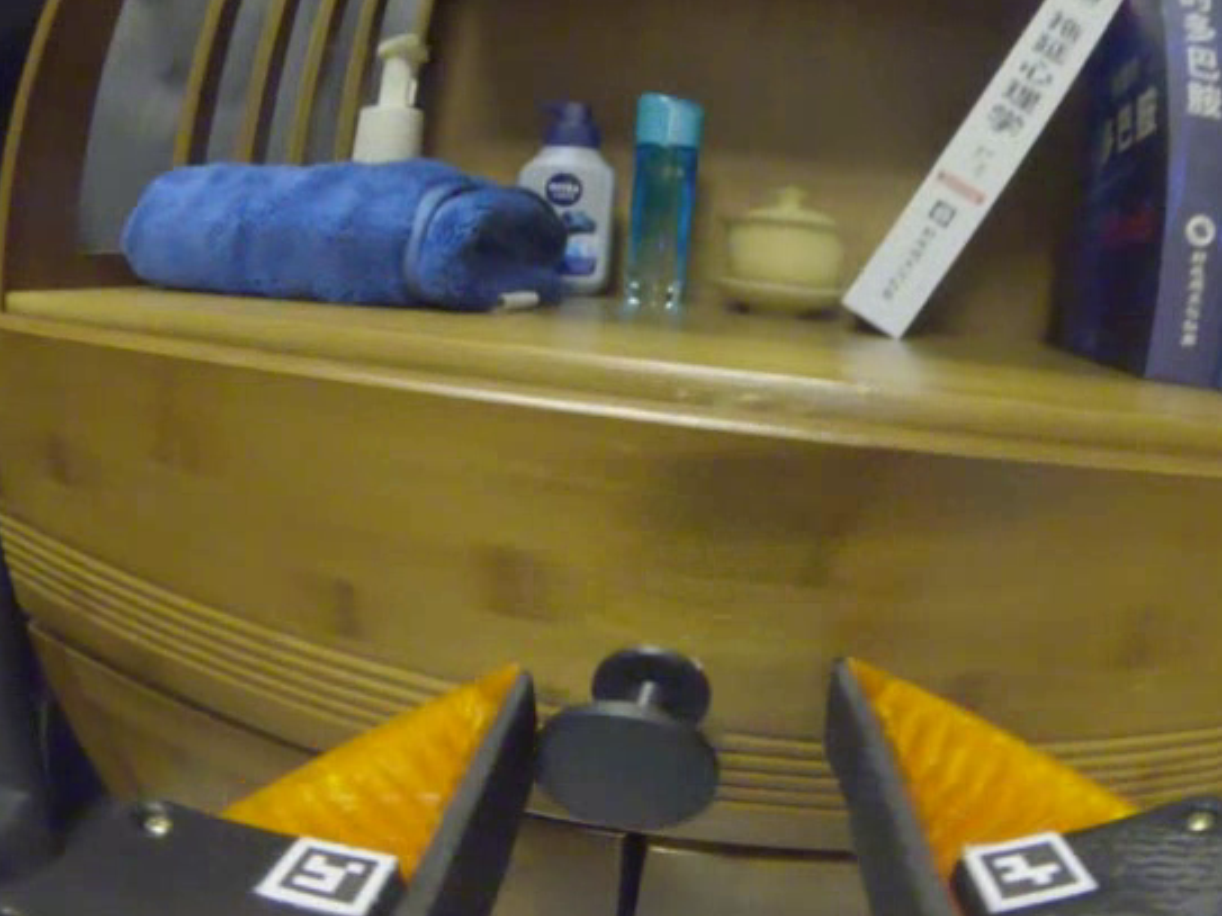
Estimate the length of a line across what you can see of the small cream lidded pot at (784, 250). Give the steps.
True span ~ 6.5 cm
Edges: (725, 250), (842, 250)
Span in the image = 842 - 725 = 117 px
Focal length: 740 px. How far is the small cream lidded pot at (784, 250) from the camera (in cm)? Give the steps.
Depth = focal length * true span / span in the image = 740 * 6.5 / 117 = 41.1 cm
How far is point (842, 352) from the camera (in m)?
0.251
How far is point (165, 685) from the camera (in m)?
0.178
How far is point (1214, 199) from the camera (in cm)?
23.8
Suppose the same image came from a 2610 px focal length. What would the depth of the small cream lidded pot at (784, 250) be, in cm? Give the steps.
Depth = focal length * true span / span in the image = 2610 * 6.5 / 117 = 145.0 cm
